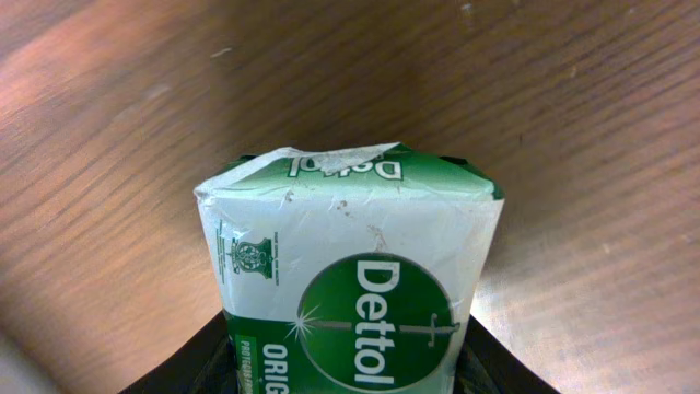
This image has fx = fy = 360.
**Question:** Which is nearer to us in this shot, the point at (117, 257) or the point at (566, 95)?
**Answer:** the point at (566, 95)

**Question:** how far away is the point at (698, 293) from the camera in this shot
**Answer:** 0.097 m

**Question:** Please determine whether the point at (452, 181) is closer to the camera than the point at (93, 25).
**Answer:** yes

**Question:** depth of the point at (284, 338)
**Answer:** 0.066 m

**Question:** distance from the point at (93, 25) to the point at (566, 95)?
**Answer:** 0.121 m

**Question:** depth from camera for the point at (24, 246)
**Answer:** 0.118 m

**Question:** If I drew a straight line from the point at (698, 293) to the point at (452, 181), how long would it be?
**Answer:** 0.090 m

